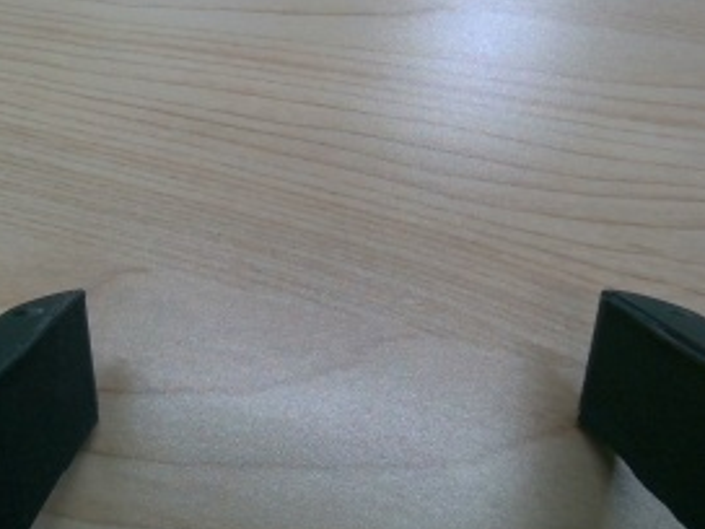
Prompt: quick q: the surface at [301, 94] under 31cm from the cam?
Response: yes

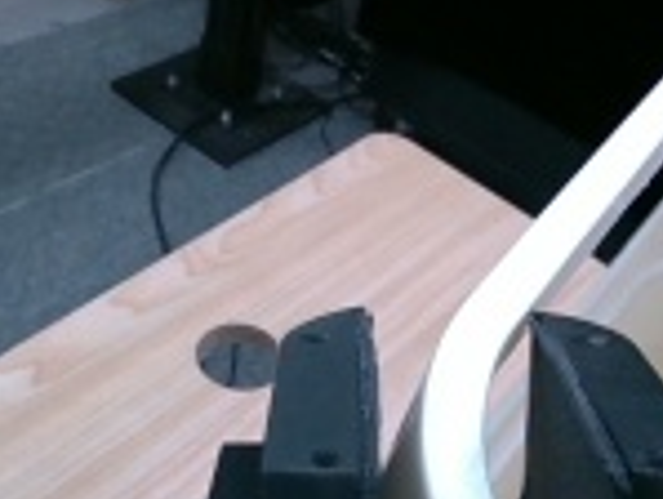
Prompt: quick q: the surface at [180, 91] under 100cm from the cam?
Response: no

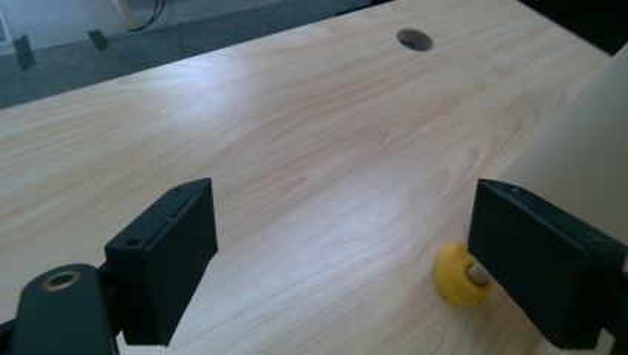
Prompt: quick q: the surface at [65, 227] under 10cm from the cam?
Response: no

